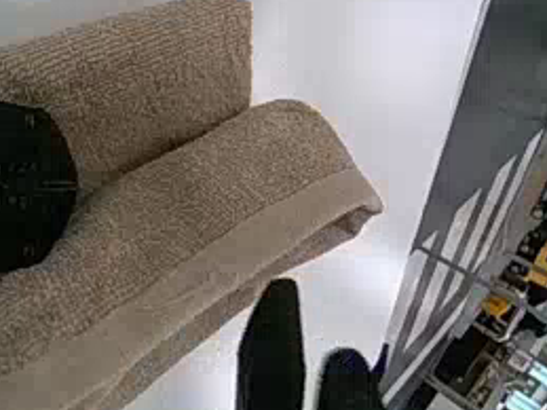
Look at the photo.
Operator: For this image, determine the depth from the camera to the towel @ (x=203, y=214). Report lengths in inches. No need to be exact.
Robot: 8 inches
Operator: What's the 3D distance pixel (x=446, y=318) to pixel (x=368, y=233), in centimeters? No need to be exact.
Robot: 670 centimeters
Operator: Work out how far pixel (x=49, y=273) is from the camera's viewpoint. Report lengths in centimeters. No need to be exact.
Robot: 16 centimeters
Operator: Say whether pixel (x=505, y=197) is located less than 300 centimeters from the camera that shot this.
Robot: nope
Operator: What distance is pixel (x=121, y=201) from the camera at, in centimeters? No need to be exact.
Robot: 19 centimeters
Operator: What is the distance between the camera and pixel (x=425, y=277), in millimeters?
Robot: 4655 millimeters
